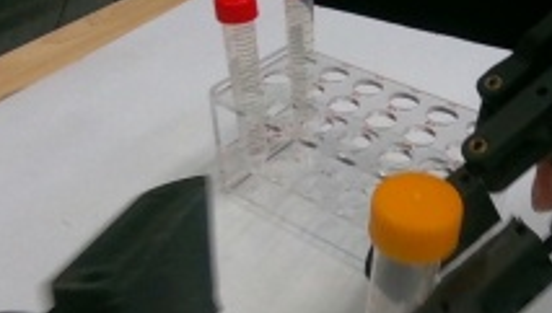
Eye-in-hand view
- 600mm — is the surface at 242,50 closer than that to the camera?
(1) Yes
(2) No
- (1)
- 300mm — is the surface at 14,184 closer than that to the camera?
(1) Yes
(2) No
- (2)
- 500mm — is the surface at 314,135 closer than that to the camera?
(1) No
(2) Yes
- (2)
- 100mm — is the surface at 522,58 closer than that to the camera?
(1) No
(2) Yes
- (1)
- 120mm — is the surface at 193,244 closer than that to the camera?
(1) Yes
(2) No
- (1)
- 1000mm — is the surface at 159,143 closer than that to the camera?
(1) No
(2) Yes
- (2)
